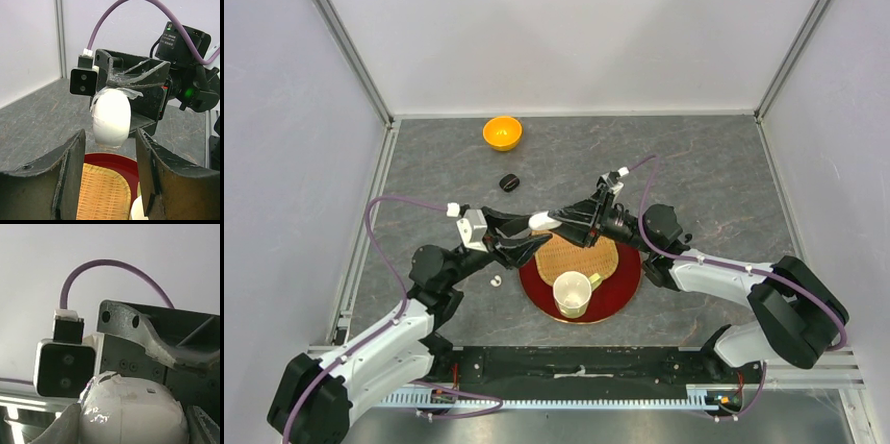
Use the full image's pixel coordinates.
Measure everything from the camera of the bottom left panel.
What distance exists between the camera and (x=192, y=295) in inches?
27.98

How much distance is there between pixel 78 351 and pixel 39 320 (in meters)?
0.561

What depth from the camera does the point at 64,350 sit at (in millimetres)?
284

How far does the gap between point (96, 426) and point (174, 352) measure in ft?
0.162

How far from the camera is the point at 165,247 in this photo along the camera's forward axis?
684 mm

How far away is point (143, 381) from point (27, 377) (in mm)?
804

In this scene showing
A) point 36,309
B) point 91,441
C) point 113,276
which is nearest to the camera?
point 91,441

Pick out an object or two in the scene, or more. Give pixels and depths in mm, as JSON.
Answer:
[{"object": "white charging case", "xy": [130, 421], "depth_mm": 125}]

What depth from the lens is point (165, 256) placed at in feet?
2.267

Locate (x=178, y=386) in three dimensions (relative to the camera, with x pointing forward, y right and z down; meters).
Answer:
(0.228, 0.042, 0.032)

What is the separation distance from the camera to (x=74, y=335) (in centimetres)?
28.7

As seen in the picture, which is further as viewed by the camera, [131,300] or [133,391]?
[131,300]

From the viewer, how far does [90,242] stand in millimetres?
721

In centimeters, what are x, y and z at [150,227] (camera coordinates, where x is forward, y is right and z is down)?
(67.6, 7.4, -18.9)

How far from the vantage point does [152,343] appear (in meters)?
0.186

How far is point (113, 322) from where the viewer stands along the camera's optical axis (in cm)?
23.9

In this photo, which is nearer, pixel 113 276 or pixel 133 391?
pixel 133 391

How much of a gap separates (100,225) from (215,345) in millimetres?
548
